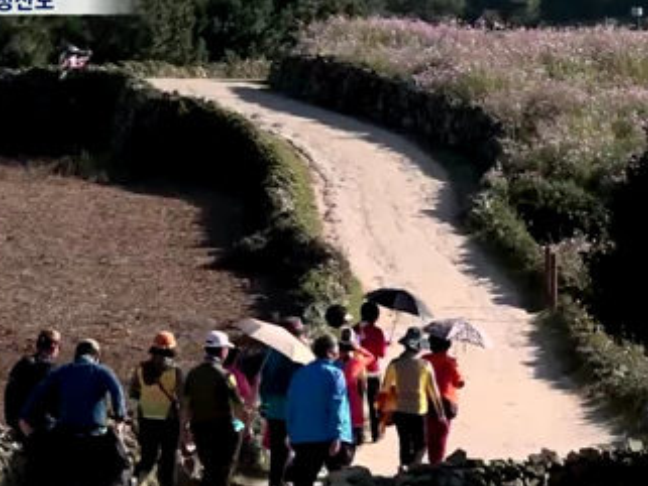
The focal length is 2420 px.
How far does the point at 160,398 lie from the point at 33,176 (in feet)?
105

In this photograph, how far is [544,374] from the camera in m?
31.3

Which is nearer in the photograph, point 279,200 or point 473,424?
point 473,424

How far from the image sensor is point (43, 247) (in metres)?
42.7

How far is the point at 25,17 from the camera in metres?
63.0

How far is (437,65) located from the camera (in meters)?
50.9

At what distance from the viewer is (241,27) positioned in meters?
72.4

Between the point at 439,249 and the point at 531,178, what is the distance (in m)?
2.22

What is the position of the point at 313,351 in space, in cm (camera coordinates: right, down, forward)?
(-8, 89, 1978)

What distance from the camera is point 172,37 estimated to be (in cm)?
6753

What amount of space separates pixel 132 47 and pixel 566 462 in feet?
157

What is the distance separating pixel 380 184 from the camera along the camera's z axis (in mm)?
44437

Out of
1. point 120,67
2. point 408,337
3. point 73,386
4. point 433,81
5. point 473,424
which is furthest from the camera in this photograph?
point 120,67

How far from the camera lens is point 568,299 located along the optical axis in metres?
34.1

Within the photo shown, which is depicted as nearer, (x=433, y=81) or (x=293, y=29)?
(x=433, y=81)

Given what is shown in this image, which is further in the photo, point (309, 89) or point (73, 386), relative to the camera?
point (309, 89)

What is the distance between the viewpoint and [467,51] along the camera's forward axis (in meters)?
51.6

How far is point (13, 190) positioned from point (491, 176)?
1207cm

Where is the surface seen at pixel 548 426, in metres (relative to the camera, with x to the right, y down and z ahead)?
(2.59, 2.13, 27.98)

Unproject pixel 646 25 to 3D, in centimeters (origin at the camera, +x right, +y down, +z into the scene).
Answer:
(994, -671, 7444)

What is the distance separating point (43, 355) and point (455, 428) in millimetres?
9342

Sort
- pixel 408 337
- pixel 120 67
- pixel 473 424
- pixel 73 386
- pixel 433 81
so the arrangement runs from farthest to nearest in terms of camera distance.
pixel 120 67 > pixel 433 81 > pixel 473 424 > pixel 408 337 > pixel 73 386

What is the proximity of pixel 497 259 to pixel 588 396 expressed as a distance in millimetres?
9193
